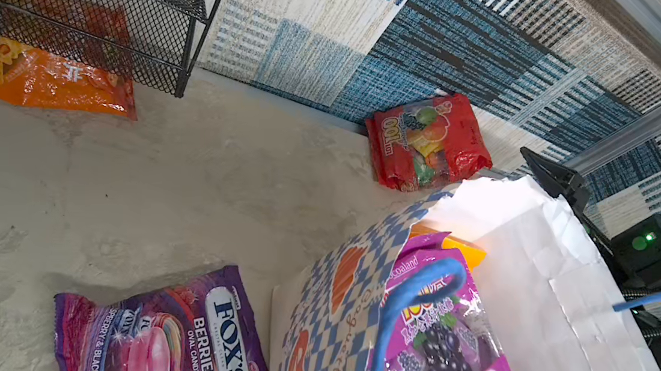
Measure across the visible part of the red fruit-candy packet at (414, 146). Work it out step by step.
Real size ≈ 17.0 cm
Opposite edges: (372, 158), (479, 130)
Size in pixels = √((479 − 372)² + (158 − 130)²) = 111 px
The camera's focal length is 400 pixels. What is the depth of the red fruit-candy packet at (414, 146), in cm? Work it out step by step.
Distance from the camera = focal length × real size ÷ size in pixels = 400 × 17.0 ÷ 111 = 61.3 cm
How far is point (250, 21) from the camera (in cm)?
52.2
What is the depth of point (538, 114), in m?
0.755
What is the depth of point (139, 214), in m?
0.412
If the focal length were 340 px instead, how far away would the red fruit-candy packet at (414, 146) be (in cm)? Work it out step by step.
Distance from the camera = focal length × real size ÷ size in pixels = 340 × 17.0 ÷ 111 = 52.1 cm
